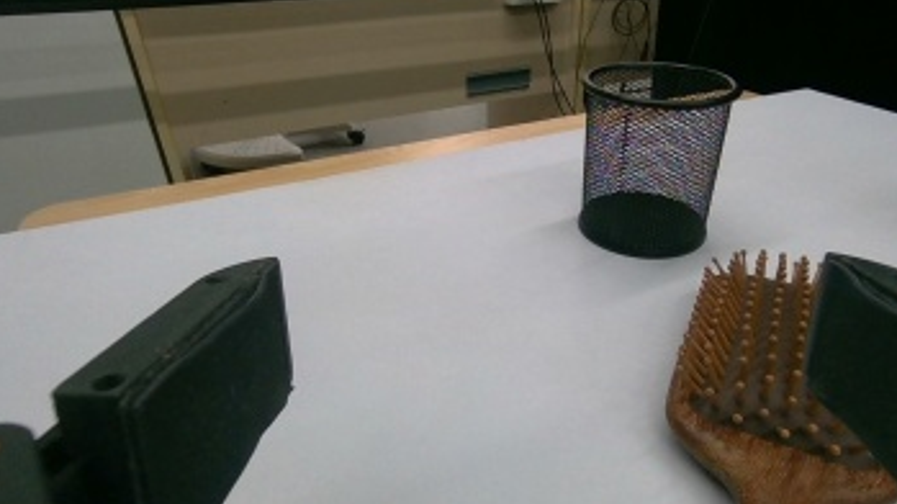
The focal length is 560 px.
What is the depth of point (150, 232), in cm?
36.7
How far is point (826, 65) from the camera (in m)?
1.113
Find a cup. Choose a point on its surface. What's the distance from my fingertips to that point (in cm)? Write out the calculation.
Where the fingertips would meet: at (539, 276), depth ≈ 11.2 cm
Cup: at (656, 104), depth ≈ 29.1 cm
Forward = object depth − fingertip depth = 29.1 − 11.2 = 17.9 cm
Right of the fingertips ≈ 7.8 cm
Down from the fingertips ≈ -7.9 cm
Straight-line distance = √(forward² + right² + down²) = √(17.9² + 7.8² + (-7.9)²) = 21.1 cm
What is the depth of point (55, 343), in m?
0.269
